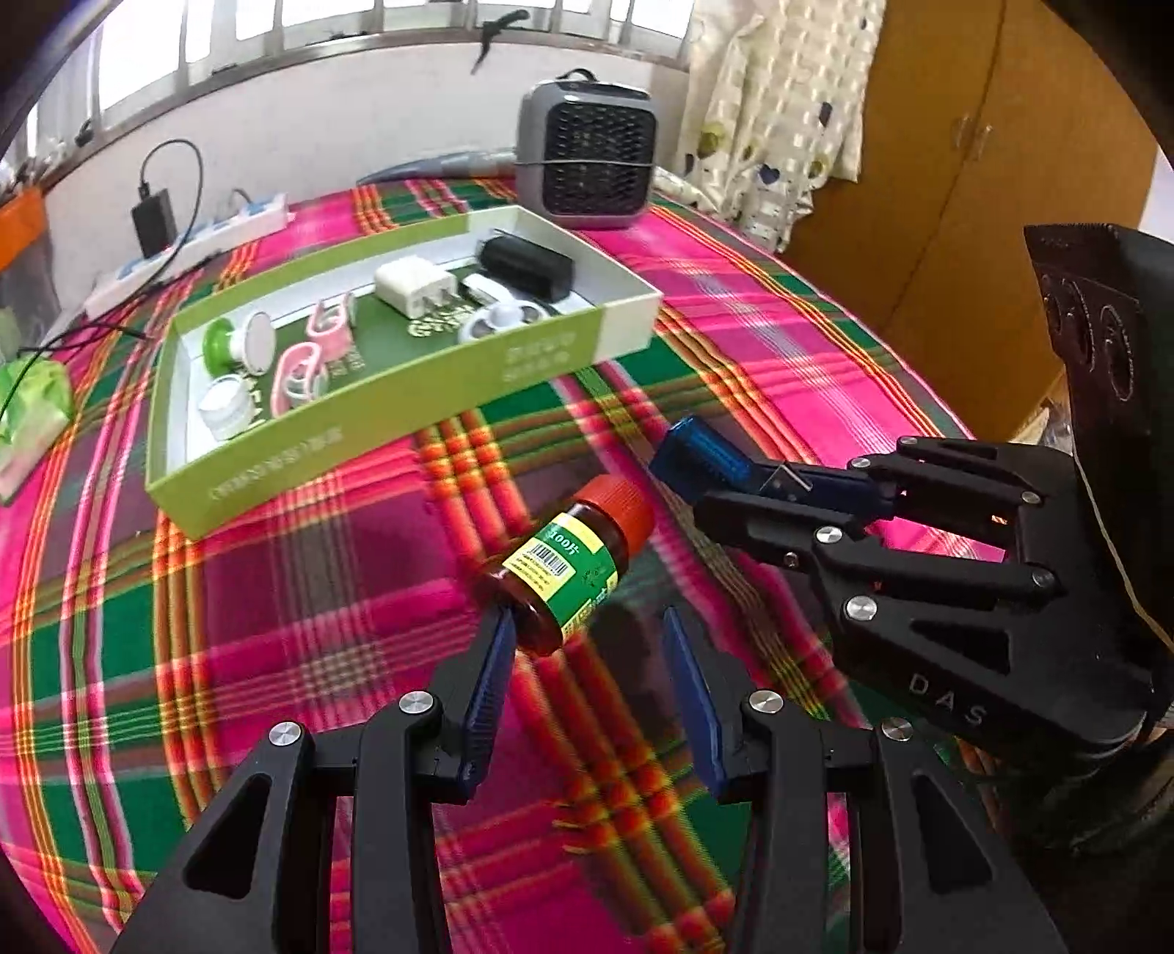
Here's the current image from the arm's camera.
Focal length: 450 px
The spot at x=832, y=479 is 4.6cm above the table.
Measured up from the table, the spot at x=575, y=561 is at 3.3cm.
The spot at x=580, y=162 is 6.3cm above the table.
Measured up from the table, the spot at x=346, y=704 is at 0.0cm.
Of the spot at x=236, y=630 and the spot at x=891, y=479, the spot at x=891, y=479 is higher.
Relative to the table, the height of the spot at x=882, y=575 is 6.3cm.
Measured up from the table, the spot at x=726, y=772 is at 6.0cm.
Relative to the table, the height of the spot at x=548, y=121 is 9.6cm.
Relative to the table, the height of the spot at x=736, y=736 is 5.8cm.
